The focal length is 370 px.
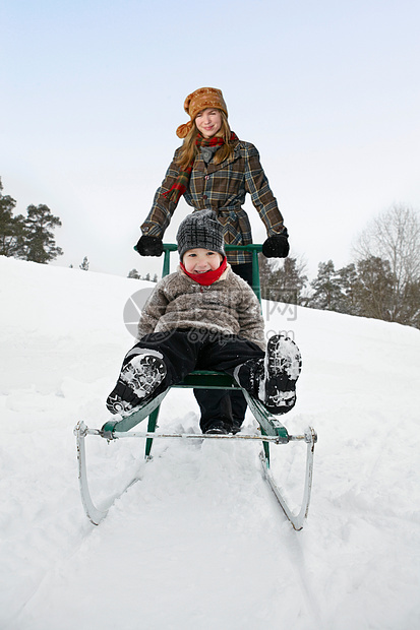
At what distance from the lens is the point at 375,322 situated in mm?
9328

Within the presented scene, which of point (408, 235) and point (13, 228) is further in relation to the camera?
point (13, 228)

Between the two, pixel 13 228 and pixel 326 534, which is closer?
pixel 326 534

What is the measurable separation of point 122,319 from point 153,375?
5171 millimetres

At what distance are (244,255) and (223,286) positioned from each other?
0.45m

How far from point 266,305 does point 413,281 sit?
11.6 meters

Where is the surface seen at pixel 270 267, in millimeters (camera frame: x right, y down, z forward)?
(4144, -3266, 25453)

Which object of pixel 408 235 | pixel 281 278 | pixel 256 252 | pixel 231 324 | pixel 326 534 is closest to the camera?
pixel 326 534

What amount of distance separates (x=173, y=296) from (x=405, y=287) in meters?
18.4

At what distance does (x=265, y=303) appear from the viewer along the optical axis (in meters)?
10.1

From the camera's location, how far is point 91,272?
37.2 ft

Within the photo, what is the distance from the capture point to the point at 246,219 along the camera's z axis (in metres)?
2.57

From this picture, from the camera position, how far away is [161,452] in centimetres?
212

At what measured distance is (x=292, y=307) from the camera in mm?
9961

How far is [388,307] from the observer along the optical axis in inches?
723

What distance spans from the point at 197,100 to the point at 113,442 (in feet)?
7.22

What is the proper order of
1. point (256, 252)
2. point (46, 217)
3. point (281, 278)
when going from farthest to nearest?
point (46, 217)
point (281, 278)
point (256, 252)

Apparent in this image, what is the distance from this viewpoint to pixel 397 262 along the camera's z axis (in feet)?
59.6

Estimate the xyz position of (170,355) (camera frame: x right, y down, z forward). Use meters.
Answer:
(-0.18, 0.18, 1.63)

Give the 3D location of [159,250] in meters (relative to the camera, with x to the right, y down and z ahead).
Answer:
(-0.34, -0.43, 2.46)

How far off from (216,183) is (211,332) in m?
1.08

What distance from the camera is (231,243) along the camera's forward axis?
2.52m

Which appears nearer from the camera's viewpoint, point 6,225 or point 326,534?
point 326,534
